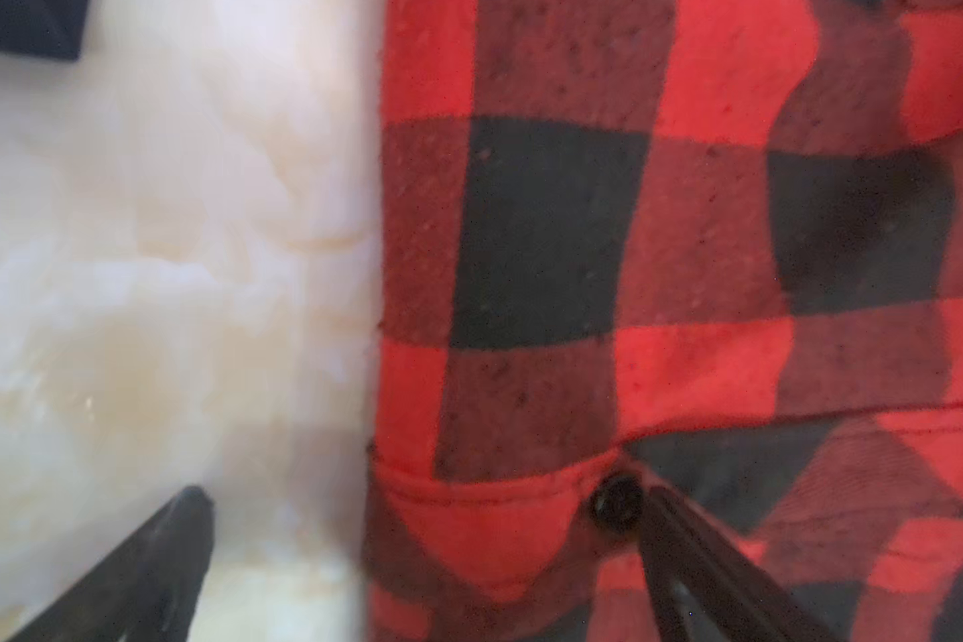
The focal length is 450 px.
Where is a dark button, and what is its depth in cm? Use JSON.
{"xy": [618, 498], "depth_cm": 9.6}
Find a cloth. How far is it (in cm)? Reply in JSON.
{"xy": [730, 157], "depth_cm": 10.1}
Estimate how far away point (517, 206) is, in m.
0.08
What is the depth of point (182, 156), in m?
0.09
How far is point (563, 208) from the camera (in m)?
0.09
